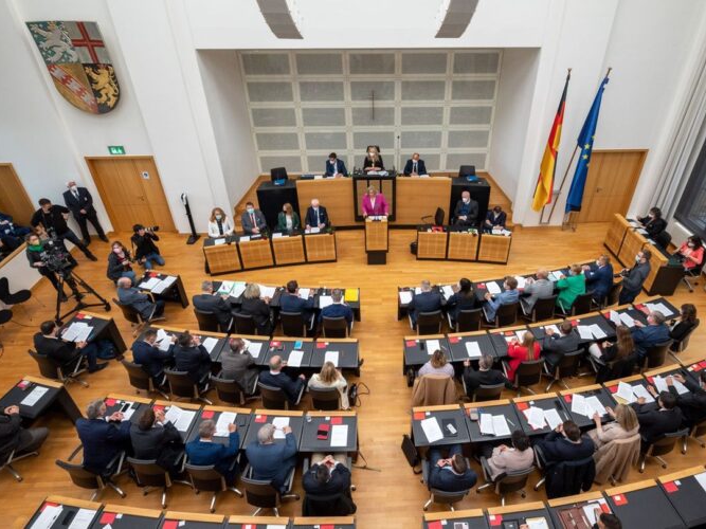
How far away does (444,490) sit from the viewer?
16.3 feet

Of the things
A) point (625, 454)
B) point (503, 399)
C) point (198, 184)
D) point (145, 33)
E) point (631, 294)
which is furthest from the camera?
point (198, 184)

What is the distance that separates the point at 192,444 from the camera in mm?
5307

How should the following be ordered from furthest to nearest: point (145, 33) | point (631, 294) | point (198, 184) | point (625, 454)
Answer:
point (198, 184), point (145, 33), point (631, 294), point (625, 454)

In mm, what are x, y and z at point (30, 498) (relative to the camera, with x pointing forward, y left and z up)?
(6234, 4233, -3093)

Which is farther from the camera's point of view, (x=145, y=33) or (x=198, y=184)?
(x=198, y=184)

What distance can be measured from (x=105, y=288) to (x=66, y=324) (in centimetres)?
253

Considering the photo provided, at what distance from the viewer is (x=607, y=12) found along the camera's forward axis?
9.17 metres

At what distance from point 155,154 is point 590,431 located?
10735 millimetres

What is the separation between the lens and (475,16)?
30.8ft

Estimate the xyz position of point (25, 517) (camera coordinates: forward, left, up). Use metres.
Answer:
(5.96, 4.09, -3.19)

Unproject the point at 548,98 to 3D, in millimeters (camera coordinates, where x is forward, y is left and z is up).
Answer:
(10175, -4654, 3934)

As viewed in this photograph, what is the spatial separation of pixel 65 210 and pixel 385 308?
807 centimetres

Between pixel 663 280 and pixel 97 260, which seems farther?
pixel 97 260

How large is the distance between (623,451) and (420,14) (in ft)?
29.5

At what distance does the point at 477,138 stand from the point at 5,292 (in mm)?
12433

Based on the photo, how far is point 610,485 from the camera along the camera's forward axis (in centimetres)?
567

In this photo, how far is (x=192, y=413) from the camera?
6.10 metres

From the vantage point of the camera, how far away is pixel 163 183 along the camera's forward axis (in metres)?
11.5

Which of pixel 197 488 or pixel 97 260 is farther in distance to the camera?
pixel 97 260

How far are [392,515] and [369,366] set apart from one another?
257 cm

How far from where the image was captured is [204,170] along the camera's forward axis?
11306mm

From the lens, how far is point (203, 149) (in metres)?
11.1
